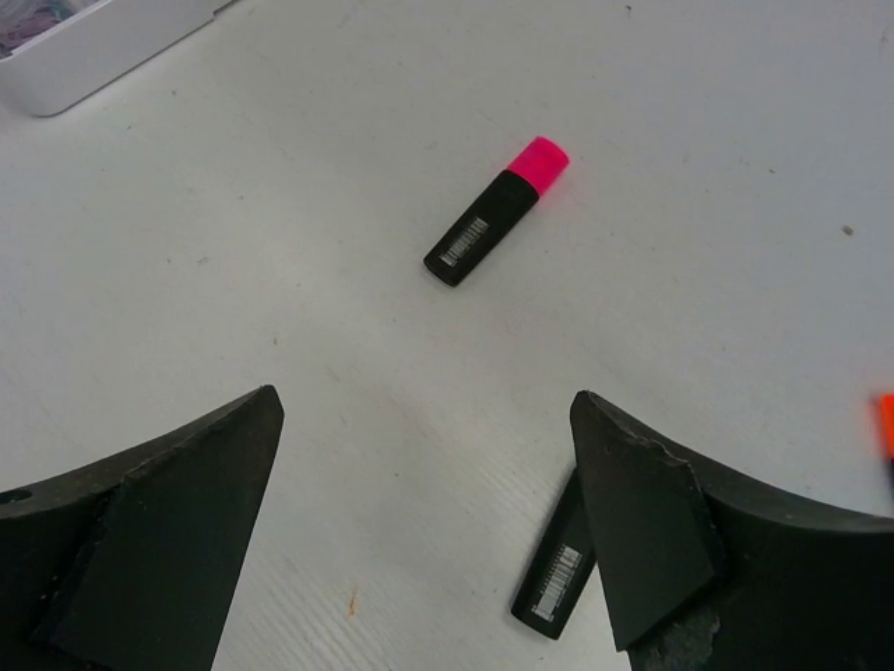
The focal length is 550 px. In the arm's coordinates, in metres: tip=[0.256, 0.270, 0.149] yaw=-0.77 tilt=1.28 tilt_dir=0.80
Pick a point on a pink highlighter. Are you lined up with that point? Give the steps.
Pink highlighter: at (517, 189)
Going straight down, the gripper lands at: (433, 478)
Error right in the picture: about 0.044 m
Error up in the picture: about 0.157 m
Picture right, in the arm's axes = (cos(yaw), sin(yaw)) = (cos(-0.77), sin(-0.77)) = (0.718, -0.696)
Picture up, in the arm's axes = (-sin(yaw), cos(yaw)) = (0.696, 0.718)
Move = error right * picture right + error up * picture up = 0.044 * (0.718, -0.696) + 0.157 * (0.696, 0.718) = (0.141, 0.082) m
Target = tip + move = (0.256, 0.270) + (0.141, 0.082) = (0.397, 0.352) m
Distance to move = sqrt(0.141^2 + 0.082^2) = 0.163 m
Lined up (within 0.02 m)? 0.163 >= 0.02, so no
